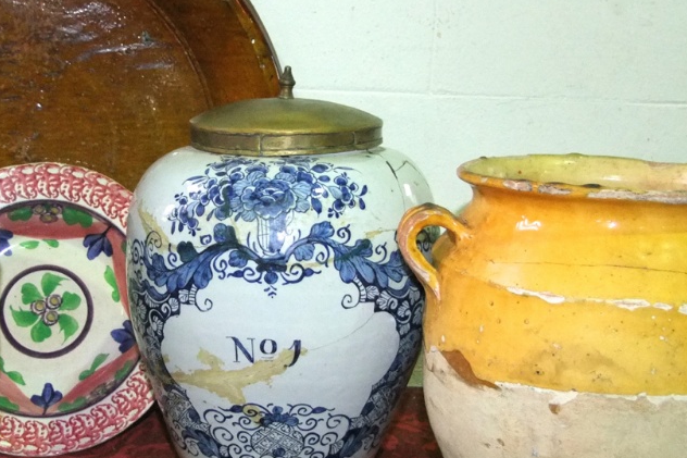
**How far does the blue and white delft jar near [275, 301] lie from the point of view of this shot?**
It's 104.7 centimetres away.

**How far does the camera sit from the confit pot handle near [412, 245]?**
About 104.1 centimetres from the camera.

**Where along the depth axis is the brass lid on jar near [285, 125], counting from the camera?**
I'd estimate 107.5 centimetres.

